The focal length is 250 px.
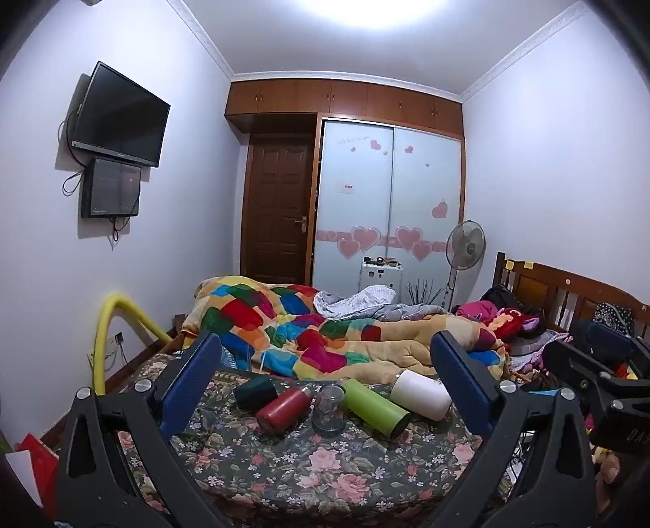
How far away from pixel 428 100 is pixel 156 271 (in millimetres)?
3018

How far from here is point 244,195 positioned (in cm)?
295.2

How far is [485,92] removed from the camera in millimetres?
1619

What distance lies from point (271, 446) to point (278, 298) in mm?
880

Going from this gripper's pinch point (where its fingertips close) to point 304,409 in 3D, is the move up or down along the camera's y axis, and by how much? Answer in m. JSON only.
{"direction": "down", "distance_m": 0.268}

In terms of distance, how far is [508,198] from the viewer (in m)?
1.542

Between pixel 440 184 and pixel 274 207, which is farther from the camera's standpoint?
pixel 274 207

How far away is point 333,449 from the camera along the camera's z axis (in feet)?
1.230

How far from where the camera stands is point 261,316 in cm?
101.1

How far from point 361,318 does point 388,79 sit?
2.467 meters

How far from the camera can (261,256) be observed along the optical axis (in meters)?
3.078

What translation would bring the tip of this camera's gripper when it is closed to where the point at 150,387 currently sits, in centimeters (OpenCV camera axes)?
(-6.3, 1.0, -6.6)

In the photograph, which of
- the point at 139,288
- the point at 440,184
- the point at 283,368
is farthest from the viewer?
the point at 440,184

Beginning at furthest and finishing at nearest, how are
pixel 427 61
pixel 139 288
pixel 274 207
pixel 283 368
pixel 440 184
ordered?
pixel 274 207, pixel 440 184, pixel 427 61, pixel 139 288, pixel 283 368

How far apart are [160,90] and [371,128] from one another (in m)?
1.948

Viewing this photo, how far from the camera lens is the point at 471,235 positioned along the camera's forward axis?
72.46 inches

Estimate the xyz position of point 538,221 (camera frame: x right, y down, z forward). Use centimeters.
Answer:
(140.3, -26.7, 119.6)

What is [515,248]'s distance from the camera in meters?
1.466

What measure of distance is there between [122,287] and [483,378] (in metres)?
1.642

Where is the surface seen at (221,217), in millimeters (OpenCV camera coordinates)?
(-1176, -491, 2596)

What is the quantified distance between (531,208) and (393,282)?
51.31 inches

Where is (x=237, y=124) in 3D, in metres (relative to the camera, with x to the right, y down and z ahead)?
(-1.040, -1.616, 2.485)

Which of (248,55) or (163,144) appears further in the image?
(248,55)

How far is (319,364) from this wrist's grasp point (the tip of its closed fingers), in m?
0.721

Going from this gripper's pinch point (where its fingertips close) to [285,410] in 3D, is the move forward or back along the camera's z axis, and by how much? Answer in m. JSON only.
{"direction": "forward", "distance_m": 0.289}

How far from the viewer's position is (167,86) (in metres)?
1.152

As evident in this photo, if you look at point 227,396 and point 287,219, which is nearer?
point 227,396
